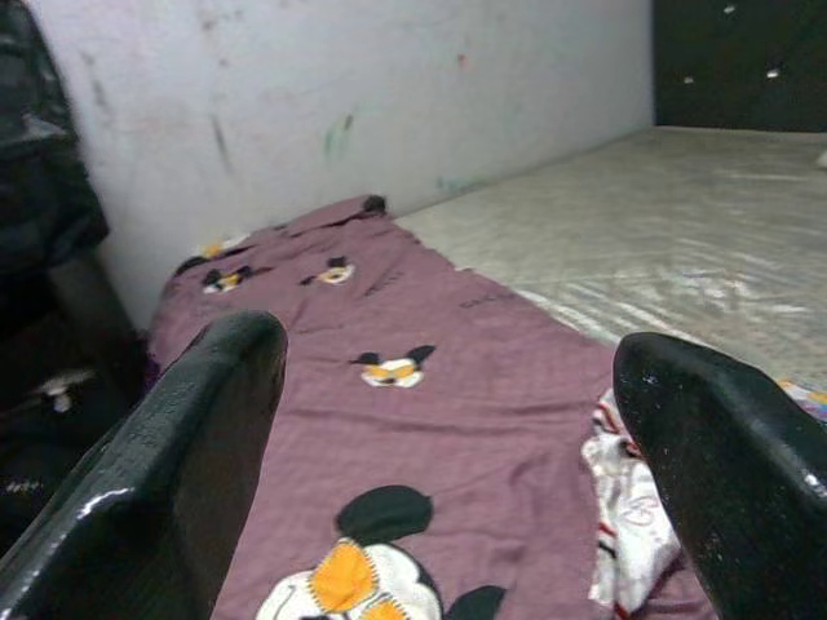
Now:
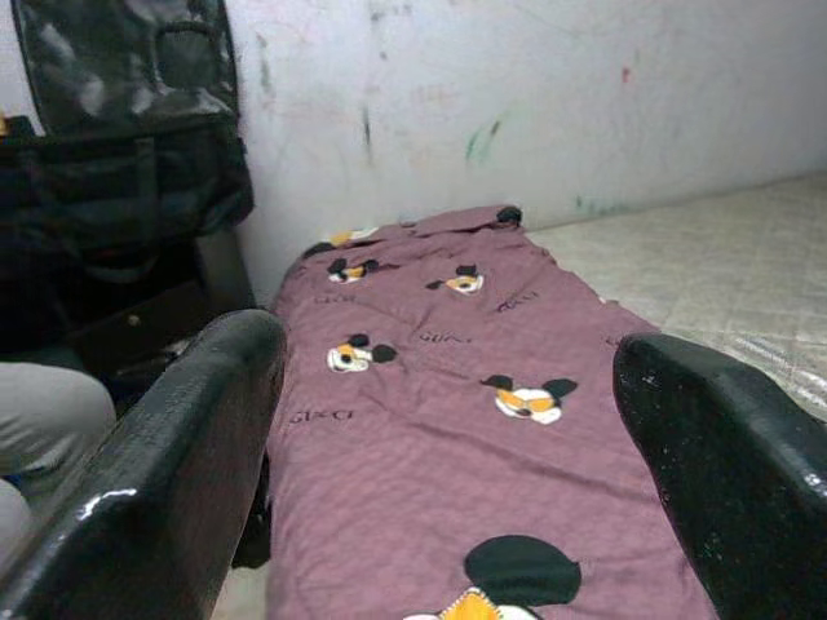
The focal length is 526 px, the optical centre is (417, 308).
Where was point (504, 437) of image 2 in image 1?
[371, 406]
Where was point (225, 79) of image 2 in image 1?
[54, 102]
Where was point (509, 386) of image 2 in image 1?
[376, 361]
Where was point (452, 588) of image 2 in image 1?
[326, 543]
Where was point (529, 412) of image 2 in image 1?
[393, 380]
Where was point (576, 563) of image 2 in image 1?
[430, 497]
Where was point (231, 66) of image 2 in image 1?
[58, 87]
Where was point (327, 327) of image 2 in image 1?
hidden
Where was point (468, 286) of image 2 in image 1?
[339, 276]
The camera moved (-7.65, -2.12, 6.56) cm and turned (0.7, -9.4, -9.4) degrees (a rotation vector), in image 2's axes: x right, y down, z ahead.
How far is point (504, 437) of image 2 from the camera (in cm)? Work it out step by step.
In image 1: (371, 406)
Lens distortion: small
Corrected for the turn = (371, 406) rotated by (-0.7, 9.4, 9.4) degrees = (441, 411)
Disparity in x = 441 - 504 = -63 px
Pixels from centre = 441 - 417 = 24 px
Depth = (focal length * move right - pixels from centre * move ahead) / disparity = (526 * (-7.65) - 24 * 6.56) / (-63) = (-4023.9 - 157.44) / (-63) = -4181.34 / (-63) = 66.4 cm
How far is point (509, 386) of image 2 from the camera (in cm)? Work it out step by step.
In image 1: (376, 361)
Lens distortion: small
Corrected for the turn = (376, 361) rotated by (-0.7, 9.4, 9.4) degrees = (453, 367)
Disparity in x = 453 - 509 = -56 px
Pixels from centre = 453 - 417 = 36 px
Depth = (focal length * move right - pixels from centre * move ahead) / disparity = (526 * (-7.65) - 36 * 6.56) / (-56) = (-4023.9 - 236.16) / (-56) = -4260.06 / (-56) = 76.1 cm
